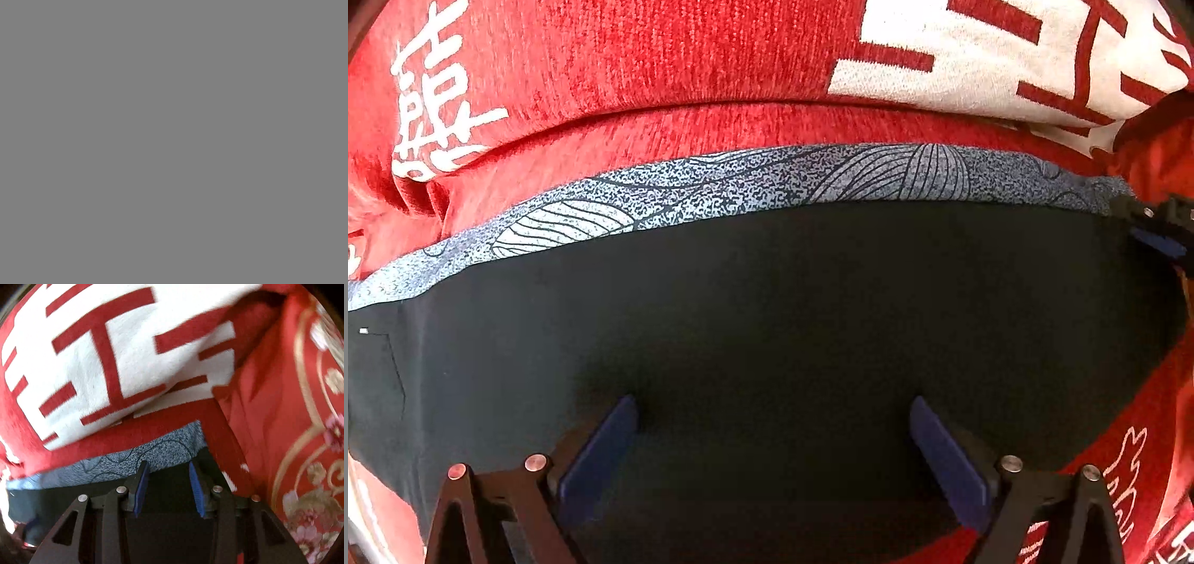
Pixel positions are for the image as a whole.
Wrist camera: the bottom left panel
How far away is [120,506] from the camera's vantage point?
0.07m

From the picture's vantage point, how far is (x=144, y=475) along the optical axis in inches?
4.13

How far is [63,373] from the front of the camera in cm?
9.8

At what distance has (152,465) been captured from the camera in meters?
0.14

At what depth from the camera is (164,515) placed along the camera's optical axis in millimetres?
106

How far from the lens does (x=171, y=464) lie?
138 mm

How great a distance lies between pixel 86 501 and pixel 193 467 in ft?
0.29

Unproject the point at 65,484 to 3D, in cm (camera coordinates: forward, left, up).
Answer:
(14.1, 15.5, -8.0)

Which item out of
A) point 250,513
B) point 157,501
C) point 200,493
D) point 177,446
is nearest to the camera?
point 250,513

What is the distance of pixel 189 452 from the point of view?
14.1 centimetres

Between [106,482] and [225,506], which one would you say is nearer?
[225,506]

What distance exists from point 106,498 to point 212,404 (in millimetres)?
148

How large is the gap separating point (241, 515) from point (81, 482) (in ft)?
0.60

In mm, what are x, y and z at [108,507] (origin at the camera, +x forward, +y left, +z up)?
(61, 35, -44)

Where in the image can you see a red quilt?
(301, 424)

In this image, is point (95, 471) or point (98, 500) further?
point (95, 471)

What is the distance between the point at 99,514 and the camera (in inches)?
2.52
